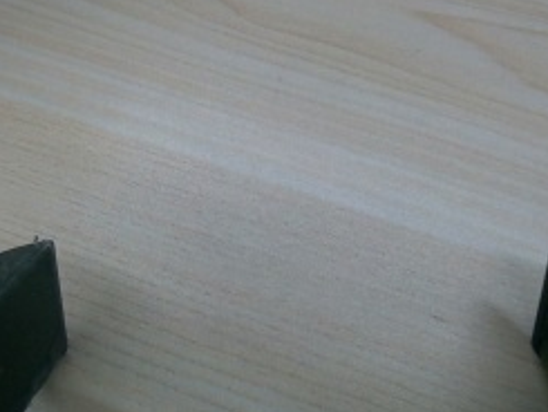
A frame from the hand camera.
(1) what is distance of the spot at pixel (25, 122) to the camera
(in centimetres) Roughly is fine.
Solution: The distance from the camera to the spot at pixel (25, 122) is 12 cm.
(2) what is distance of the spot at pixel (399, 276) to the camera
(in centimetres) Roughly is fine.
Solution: The distance from the camera to the spot at pixel (399, 276) is 10 cm.
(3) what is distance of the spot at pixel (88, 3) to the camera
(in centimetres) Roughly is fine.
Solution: The distance from the camera to the spot at pixel (88, 3) is 14 cm.
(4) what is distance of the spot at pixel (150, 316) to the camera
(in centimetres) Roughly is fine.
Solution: The distance from the camera to the spot at pixel (150, 316) is 10 cm.
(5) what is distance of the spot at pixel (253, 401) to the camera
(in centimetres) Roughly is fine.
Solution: The distance from the camera to the spot at pixel (253, 401) is 9 cm.
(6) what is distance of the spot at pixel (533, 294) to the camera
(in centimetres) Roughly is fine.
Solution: The distance from the camera to the spot at pixel (533, 294) is 10 cm.
